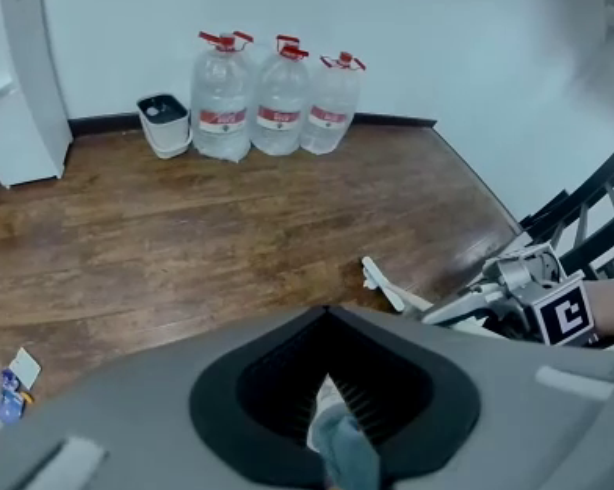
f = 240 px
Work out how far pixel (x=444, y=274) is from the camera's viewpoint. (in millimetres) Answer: Around 1042 mm.
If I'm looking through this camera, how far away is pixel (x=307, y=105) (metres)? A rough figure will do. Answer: Around 1.00 m.
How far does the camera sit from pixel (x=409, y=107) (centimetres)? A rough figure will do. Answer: Around 151 cm.
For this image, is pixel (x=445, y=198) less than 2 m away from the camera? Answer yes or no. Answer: Yes.
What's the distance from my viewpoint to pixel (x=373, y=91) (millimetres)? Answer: Around 1270 mm.
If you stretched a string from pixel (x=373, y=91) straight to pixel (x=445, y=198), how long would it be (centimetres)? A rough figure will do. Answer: Around 84 cm.
